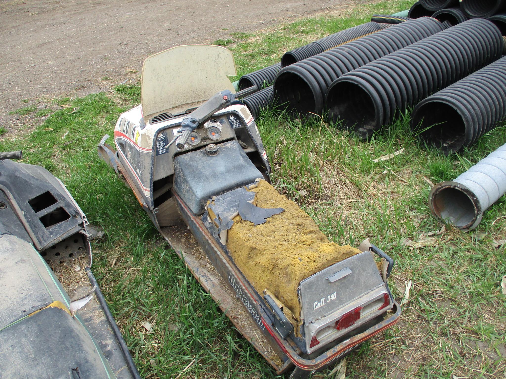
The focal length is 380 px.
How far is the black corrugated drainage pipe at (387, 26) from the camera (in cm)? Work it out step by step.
Opposite edges: (378, 24), (396, 24)
True size ≈ 31.4 cm
Size in pixels = 396 − 378 = 18 px
Depth = focal length × true size ÷ size in pixels = 380 × 31.4 ÷ 18 = 662.9 cm
